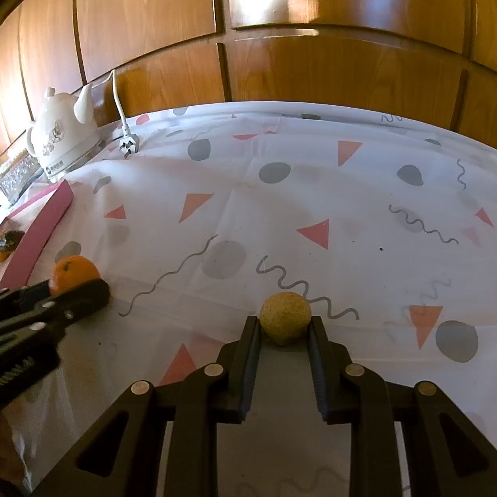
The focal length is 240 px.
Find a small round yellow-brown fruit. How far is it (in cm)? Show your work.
Pixel: (285, 318)
Opposite edges: (261, 329), (310, 305)
Apparent size = √((310 − 261)² + (329 − 305)²) = 55 px
Physical size ≈ 2.6 cm
Distance from the camera = focal length × physical size ÷ apparent size = 240 × 2.6 ÷ 55 = 11.3 cm
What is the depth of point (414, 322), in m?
0.121
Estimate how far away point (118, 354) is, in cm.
10.7
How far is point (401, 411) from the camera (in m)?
0.061
